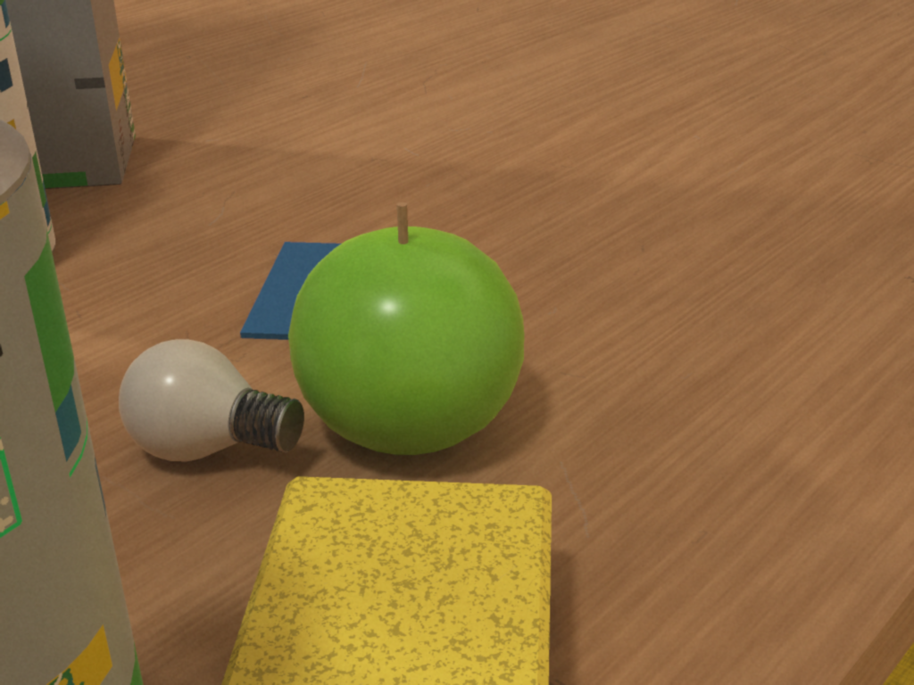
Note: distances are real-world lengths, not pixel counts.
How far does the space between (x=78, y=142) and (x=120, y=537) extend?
0.22 meters

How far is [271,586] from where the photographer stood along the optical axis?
0.750 feet

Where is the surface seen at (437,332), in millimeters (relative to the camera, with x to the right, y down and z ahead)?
(-4, -2, 277)

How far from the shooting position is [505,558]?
0.769ft

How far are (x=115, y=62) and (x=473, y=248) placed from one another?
0.24m

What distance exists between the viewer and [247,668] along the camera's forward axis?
210 mm

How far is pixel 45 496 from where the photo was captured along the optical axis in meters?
0.15

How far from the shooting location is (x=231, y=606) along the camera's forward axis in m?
0.26

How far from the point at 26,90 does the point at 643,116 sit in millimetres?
257

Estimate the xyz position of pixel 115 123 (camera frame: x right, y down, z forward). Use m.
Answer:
(-0.133, -0.085, 0.460)

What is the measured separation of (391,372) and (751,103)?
1.048 feet

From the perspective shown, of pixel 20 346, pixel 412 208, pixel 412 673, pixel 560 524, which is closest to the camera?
pixel 20 346

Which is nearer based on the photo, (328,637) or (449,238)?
(328,637)

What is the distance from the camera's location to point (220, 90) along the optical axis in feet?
1.84

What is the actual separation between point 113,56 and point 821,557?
1.104 feet

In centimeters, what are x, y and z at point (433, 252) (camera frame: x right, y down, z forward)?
(-0.6, -2.2, 28.8)

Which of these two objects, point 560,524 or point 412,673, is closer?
point 412,673

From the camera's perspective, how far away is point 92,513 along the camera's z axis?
164mm

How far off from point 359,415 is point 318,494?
0.04 meters

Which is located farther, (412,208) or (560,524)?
(412,208)

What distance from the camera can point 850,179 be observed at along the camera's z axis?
460 mm

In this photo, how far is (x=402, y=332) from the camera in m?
0.28

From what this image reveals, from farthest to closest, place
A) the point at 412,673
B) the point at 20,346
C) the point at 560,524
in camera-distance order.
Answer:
the point at 560,524 > the point at 412,673 > the point at 20,346
